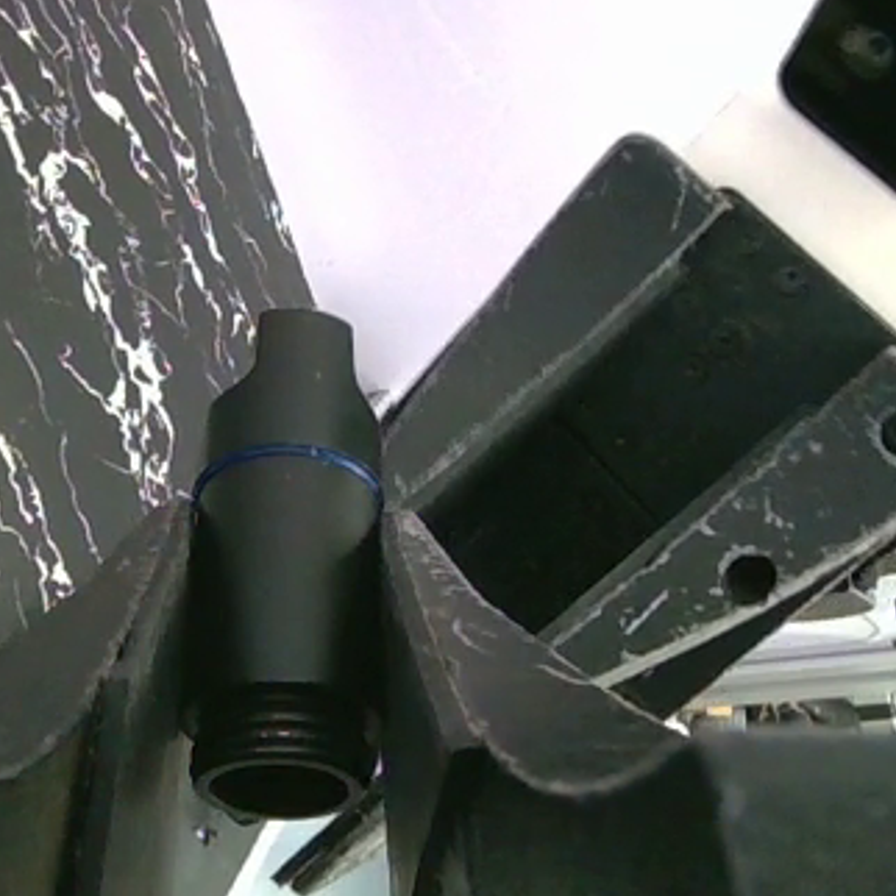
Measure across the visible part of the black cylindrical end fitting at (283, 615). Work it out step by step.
Physical size: about 6.6 cm
Opposite edges: (283, 313), (283, 816)
Apparent size = 816 - 313 = 503 px
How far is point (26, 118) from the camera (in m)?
0.55
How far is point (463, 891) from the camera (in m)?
0.07
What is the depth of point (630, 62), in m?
0.75
